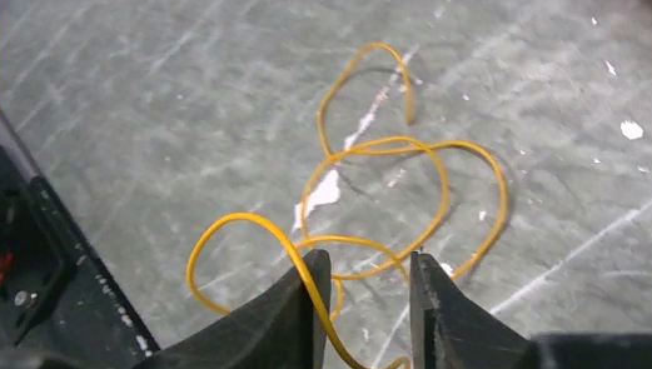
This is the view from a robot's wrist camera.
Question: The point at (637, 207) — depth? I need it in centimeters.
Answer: Estimated at 19.1 centimeters.

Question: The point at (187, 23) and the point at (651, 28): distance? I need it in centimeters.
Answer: About 30.7 centimeters apart.

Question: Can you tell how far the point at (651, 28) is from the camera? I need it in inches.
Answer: About 8.2 inches.

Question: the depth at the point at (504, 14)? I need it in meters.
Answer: Somewhere near 0.252 meters.

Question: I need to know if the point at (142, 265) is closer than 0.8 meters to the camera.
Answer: yes

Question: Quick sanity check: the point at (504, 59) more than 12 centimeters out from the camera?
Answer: yes

